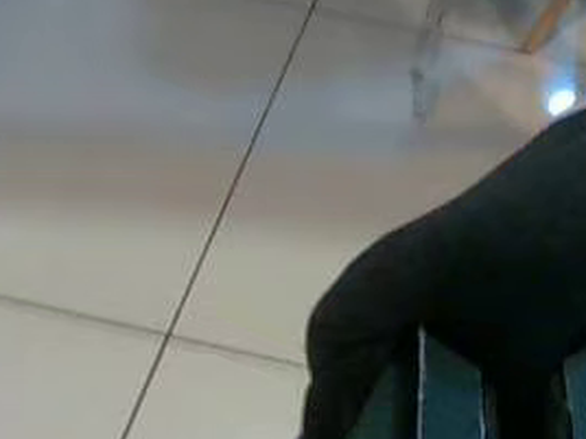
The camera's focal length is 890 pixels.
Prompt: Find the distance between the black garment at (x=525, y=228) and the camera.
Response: Roughly 8.9 cm

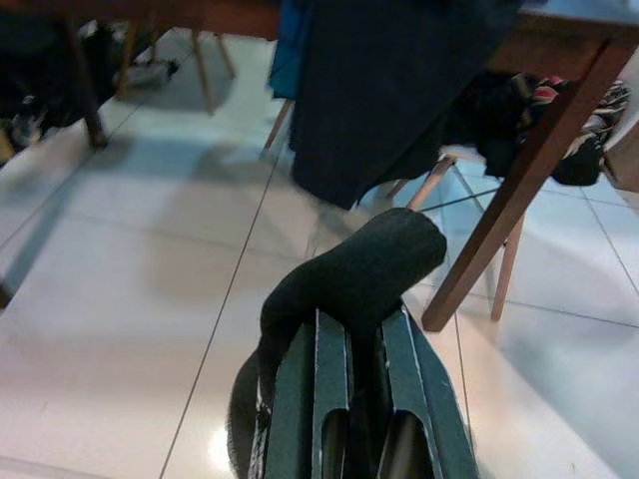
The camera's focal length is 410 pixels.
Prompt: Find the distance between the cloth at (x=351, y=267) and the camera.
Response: Roughly 9.0 cm

